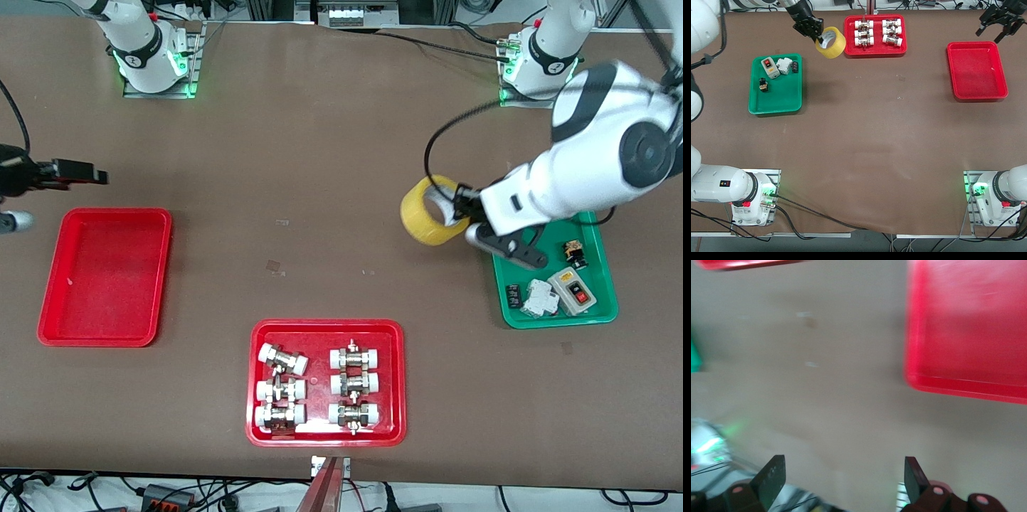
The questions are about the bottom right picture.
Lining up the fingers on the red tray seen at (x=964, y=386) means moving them 224 millimeters to the right and 32 millimeters up.
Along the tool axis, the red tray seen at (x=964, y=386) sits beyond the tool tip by 250 millimeters.
